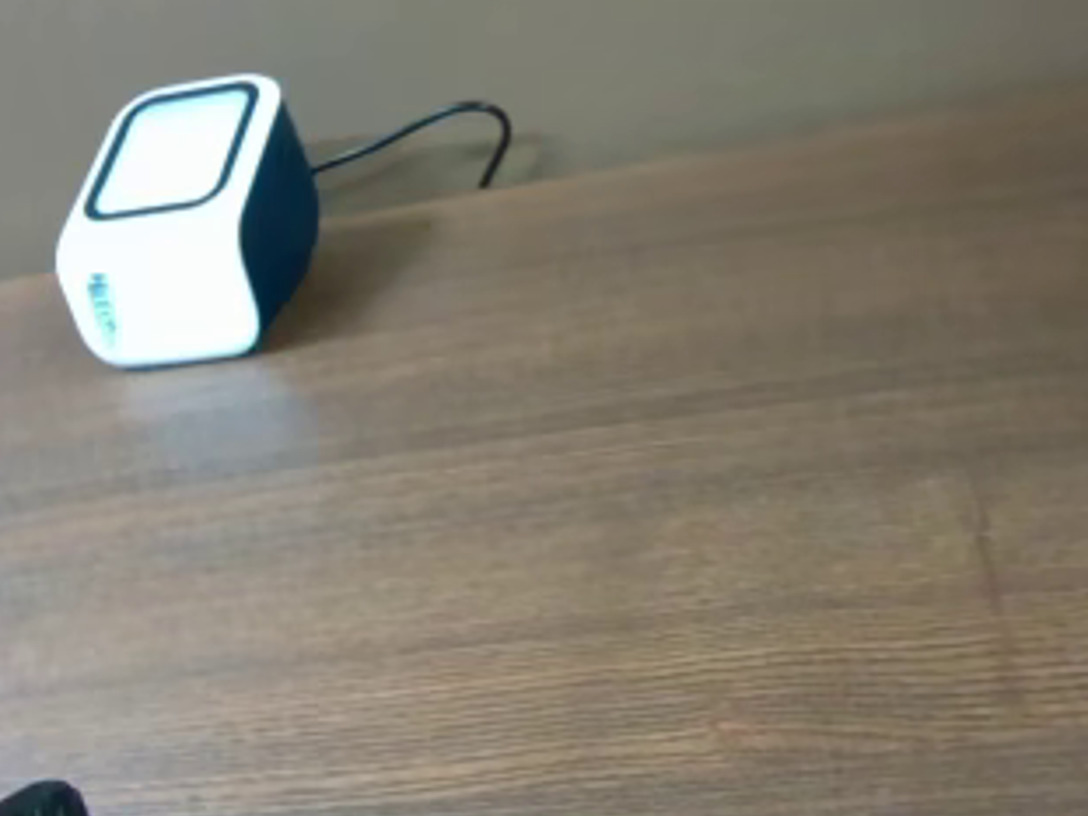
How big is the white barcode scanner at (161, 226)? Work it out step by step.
Real size ≈ 11.3 cm
Endpoints: (56, 243), (315, 203)
Size in pixels = √((315 - 56)² + (243 - 203)²) = 262 px
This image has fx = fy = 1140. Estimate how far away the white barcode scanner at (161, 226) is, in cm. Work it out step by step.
Depth = focal length × real size / size in pixels = 1140 × 11.3 / 262 = 49.2 cm
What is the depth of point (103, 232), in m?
0.486
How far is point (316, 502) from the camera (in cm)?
40.0
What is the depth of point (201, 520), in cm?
40.6
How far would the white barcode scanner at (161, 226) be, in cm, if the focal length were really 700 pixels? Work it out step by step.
Depth = focal length × real size / size in pixels = 700 × 11.3 / 262 = 30.2 cm
